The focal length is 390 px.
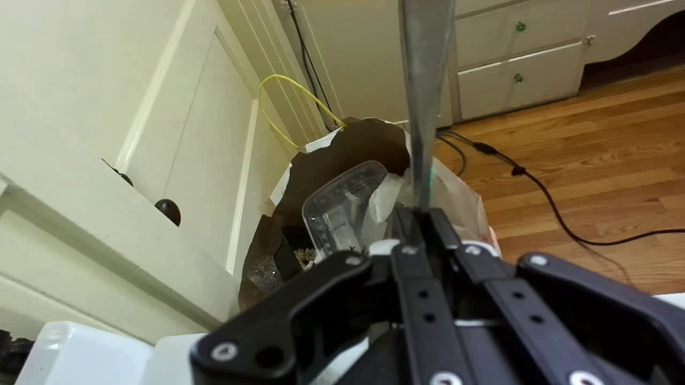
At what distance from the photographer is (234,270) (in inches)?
36.93

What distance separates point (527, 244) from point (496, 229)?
0.11 metres

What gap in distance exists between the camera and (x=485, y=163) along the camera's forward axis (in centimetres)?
156.4

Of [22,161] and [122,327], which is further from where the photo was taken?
[122,327]

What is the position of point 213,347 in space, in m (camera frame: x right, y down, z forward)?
(-0.029, 0.033, 0.085)

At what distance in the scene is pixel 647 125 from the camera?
1.46m

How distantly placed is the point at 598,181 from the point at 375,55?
0.90m

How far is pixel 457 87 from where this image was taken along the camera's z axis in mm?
1577

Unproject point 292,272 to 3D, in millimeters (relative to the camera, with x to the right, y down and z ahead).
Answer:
(-72, 108, 537)

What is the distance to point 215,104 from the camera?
1.04m

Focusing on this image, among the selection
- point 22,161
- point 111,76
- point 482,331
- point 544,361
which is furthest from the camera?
point 111,76

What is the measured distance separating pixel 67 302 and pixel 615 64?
2017 millimetres

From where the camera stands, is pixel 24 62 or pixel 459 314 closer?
pixel 459 314

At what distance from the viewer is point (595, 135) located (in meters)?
1.50

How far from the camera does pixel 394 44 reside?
1386 mm

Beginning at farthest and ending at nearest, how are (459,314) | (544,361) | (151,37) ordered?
(151,37)
(459,314)
(544,361)

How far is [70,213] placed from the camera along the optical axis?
391mm

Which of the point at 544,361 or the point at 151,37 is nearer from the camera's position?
the point at 544,361

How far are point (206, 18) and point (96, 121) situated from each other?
1.944ft

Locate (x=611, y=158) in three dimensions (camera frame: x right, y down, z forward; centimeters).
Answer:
(96.2, -12.8, 141.8)

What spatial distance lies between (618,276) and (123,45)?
140.6cm

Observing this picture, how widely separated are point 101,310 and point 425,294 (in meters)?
0.45

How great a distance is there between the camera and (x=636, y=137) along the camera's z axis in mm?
1440
